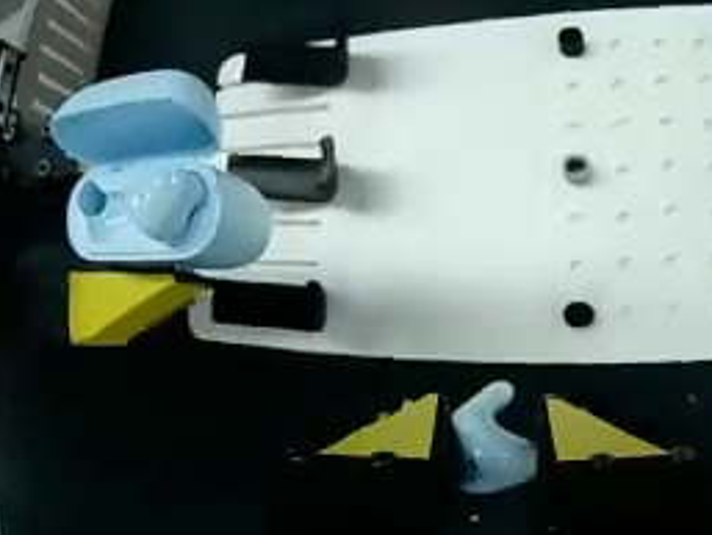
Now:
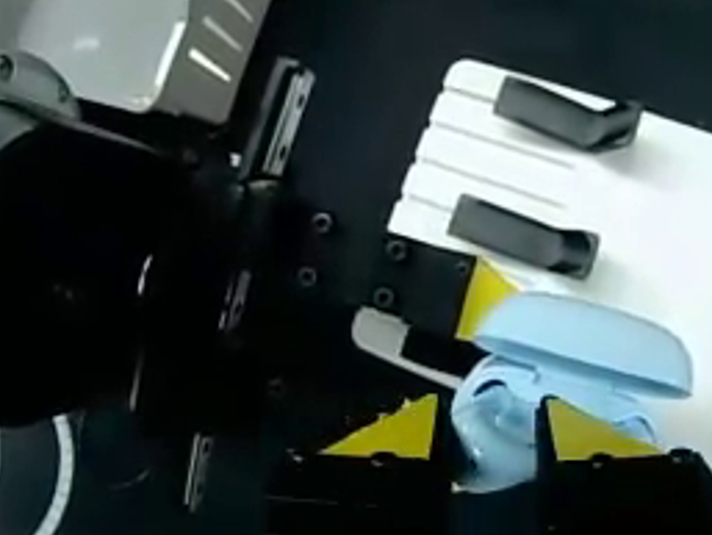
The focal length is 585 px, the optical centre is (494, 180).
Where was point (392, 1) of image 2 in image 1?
[177, 40]
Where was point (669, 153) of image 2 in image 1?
[410, 57]
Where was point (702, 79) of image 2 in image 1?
out of view
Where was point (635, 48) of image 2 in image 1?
out of view
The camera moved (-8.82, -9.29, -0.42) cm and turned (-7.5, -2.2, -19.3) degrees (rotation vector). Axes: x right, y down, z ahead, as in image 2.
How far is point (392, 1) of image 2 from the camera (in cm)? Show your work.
In image 1: (177, 40)
Lens distortion: too large to triangulate
Depth ≈ 33.4 cm
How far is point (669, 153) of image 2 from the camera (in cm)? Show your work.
In image 1: (410, 57)
Lens distortion: small
Without the rotation = (410, 57) rotated by (7.5, 2.2, 19.3) degrees = (490, -42)
Parallax in y = -42 - 153 = -195 px
Pixels from centre = -42 - 180 = -222 px
Depth = (focal length × move down - pixels from centre × move ahead) / parallax = (585 × (-9.29) - (-222) × (-0.42)) / (-195) = (-5434.65 - 93.24) / (-195) = -5527.89 / (-195) = 28.3 cm
